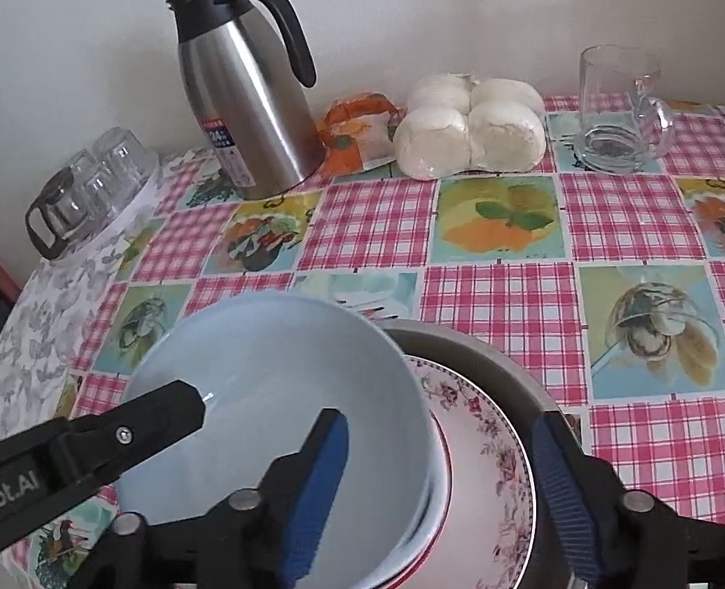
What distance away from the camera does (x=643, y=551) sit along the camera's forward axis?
0.173 feet

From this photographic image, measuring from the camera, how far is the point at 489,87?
0.386 metres

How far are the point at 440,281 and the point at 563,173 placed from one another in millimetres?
182

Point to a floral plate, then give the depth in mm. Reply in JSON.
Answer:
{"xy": [492, 442], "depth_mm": 204}

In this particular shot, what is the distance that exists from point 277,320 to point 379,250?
0.235m

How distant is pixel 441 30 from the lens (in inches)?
19.01

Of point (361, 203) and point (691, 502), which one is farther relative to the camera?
point (361, 203)

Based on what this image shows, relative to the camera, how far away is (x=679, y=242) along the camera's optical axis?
28.6cm

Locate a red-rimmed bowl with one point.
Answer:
[441,483]

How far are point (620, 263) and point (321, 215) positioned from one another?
0.294 meters

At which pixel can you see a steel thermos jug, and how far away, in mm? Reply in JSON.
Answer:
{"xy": [243, 95], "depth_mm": 405}

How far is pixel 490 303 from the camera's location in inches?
12.34

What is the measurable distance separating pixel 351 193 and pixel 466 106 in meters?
0.151

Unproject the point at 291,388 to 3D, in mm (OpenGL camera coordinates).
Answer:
(-27, -35, -155)

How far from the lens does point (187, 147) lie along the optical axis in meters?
0.698

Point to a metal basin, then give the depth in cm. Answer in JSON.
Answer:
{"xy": [471, 348], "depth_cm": 22.7}

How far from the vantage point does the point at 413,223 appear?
38.9 cm

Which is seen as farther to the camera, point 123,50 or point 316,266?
point 123,50

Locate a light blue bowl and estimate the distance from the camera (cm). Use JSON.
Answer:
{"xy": [291, 372], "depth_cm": 15.7}

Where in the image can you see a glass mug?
(616, 109)

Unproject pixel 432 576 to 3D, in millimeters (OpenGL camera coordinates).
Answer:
(30, -144, -180)

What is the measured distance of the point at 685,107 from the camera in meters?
0.399
